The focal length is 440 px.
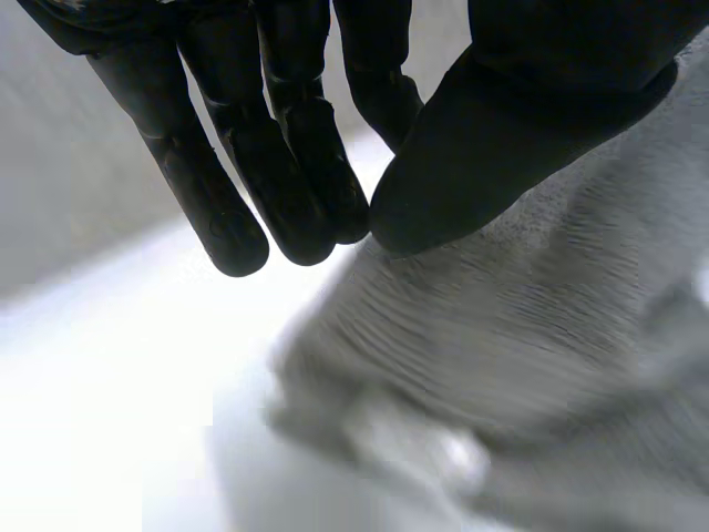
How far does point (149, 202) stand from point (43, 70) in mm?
200

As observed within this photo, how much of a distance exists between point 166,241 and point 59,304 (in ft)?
0.52

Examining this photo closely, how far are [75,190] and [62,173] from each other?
2.6 cm

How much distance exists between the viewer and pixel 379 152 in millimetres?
720

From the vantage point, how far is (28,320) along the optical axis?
0.54 meters

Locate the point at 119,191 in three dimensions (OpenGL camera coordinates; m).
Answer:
(-0.339, 0.113, -0.620)

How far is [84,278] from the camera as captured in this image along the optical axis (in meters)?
0.60

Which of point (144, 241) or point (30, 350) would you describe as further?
point (144, 241)

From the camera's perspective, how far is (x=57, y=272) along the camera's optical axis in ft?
2.01

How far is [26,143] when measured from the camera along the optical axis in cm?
55.3

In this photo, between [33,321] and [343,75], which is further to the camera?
[343,75]

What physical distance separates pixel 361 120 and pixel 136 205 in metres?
0.40

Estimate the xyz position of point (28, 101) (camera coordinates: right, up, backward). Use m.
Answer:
(-0.411, 0.211, -0.541)

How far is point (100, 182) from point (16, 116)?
0.12 meters

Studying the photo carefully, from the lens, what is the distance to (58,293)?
0.58 meters

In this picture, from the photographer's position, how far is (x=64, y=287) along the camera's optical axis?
0.59 m

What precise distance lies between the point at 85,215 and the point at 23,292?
0.446 ft

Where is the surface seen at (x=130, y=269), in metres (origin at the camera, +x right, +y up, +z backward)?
(-0.304, 0.000, -0.584)

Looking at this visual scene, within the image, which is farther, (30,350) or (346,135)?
(346,135)

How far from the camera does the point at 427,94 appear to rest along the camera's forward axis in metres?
0.82

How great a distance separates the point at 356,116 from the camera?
2.501 ft
